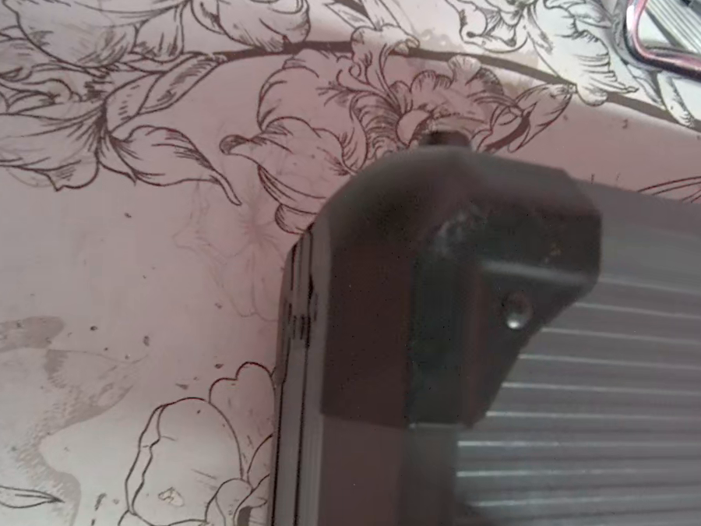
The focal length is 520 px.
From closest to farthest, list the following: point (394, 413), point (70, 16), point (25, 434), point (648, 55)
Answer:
point (394, 413), point (25, 434), point (70, 16), point (648, 55)

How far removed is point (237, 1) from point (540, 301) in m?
0.152

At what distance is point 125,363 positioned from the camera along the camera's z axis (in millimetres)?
166

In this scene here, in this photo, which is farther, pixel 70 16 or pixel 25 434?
pixel 70 16

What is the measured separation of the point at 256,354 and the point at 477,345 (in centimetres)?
10.5

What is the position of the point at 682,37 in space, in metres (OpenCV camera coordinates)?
(0.157, -0.099, 0.244)

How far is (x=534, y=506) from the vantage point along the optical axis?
8.7 cm

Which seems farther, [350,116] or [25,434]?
[350,116]

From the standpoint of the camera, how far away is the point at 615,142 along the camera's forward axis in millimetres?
226

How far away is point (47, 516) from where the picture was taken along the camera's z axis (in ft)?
0.506

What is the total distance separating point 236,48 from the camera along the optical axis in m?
0.189

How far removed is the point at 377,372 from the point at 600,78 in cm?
20.0

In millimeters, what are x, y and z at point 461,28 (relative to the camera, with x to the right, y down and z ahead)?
(44, -85, 213)

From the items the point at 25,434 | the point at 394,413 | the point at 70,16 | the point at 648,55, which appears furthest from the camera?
the point at 648,55

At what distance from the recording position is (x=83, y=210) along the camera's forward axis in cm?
17.0

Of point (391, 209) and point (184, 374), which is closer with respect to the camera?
point (391, 209)

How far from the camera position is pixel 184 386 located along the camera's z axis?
16.9cm

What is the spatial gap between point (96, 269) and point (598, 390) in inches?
5.72

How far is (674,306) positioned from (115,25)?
0.581 feet

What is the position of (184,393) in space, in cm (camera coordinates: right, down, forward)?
(-5.2, 3.9, 16.8)

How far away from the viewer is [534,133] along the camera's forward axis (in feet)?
0.706

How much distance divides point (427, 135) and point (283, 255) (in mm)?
68

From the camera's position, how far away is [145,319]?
0.555 feet
